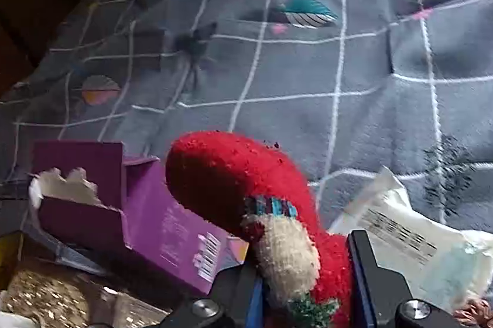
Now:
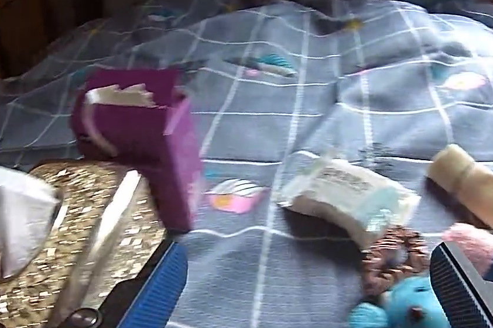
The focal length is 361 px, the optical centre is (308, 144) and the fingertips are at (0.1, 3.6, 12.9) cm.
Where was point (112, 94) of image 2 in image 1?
[57, 183]
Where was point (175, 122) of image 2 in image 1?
[138, 222]
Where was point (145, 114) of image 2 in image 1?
[96, 214]
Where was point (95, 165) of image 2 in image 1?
[66, 280]
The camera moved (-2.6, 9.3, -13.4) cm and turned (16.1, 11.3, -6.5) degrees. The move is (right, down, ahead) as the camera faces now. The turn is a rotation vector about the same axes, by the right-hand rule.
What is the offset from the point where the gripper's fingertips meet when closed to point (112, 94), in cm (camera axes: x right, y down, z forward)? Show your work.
In image 1: (57, 183)
Lens distortion: too large to triangulate
Depth by eye ≈ 26.8 cm
Right of the camera ≈ -16.4 cm
Down from the camera ≈ -4.2 cm
Offset = (right, down, depth) − fingertips = (-16.4, -4.2, 26.8) − (0.1, 3.6, 12.9) = (-16.5, -7.8, 13.9) cm
Between the fingers? no
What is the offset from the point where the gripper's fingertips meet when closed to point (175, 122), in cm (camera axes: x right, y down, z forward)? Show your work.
In image 1: (138, 222)
Lens distortion: large, but it has little effect on this depth
Without the rotation = (138, 222) rotated by (-16.1, -11.3, 6.5) degrees = (-3, 328)
Shift in y = 328 − 122 = 206 px
Pixels from centre = 328 − 144 = 184 px
Depth = (focal length × move down − pixels from centre × move ahead) ÷ shift = (361 × 9.3 − 184 × (-13.4)) ÷ 206 = (3357.3 − (-2465.6)) ÷ 206 = 5822.9 ÷ 206 = 28.3 cm
Right of the camera ≈ -11.0 cm
Down from the camera ≈ -1.8 cm
Offset = (right, down, depth) − fingertips = (-11.0, -1.8, 28.3) − (0.1, 3.6, 12.9) = (-11.1, -5.4, 15.4) cm
Between the fingers? no
